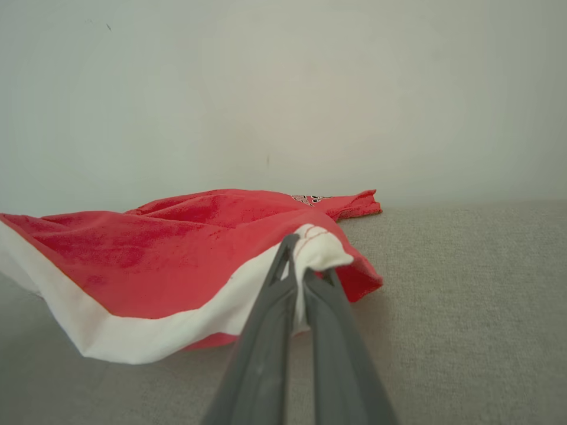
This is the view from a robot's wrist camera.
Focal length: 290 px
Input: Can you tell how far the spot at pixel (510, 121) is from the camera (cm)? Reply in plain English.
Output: It's about 34.5 cm away.
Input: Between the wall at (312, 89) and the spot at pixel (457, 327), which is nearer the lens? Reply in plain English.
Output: The nearer one is the spot at pixel (457, 327).
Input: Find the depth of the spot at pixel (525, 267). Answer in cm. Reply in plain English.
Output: Looks like 18.9 cm.
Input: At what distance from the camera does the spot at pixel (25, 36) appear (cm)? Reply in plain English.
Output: 54.2 cm from the camera.
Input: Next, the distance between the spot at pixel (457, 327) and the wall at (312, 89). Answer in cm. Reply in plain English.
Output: About 35.6 cm apart.
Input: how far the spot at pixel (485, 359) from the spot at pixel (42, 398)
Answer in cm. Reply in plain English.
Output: Around 29.7 cm.
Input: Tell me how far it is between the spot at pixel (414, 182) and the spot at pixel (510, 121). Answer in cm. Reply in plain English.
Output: approx 14.0 cm
